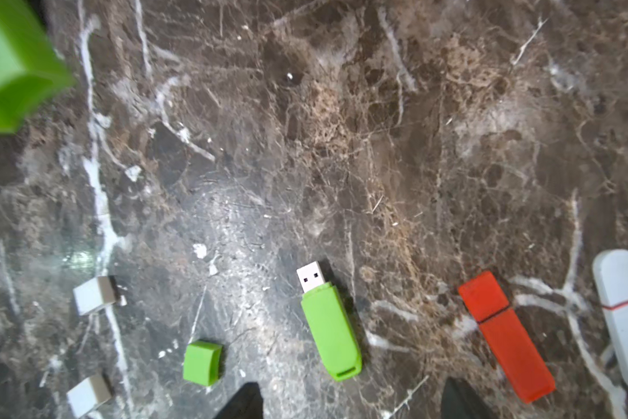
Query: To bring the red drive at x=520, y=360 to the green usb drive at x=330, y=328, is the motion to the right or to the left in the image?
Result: left
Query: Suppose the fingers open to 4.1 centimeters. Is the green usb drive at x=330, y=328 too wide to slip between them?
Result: no
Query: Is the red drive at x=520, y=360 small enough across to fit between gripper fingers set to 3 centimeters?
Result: yes
